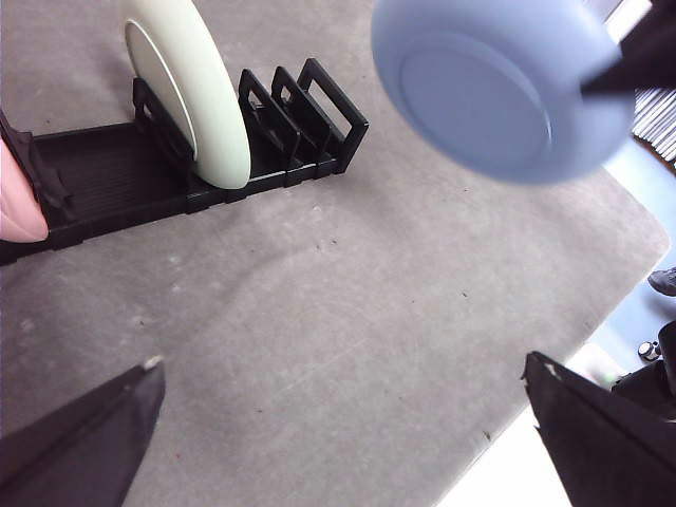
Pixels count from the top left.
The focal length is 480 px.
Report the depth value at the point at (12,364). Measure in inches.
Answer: 13
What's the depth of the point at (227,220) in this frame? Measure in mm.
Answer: 491
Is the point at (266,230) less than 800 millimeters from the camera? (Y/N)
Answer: Y
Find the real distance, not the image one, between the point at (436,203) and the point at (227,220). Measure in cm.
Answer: 29
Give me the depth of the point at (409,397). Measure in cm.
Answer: 45
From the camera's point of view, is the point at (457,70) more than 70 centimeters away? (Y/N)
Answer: N
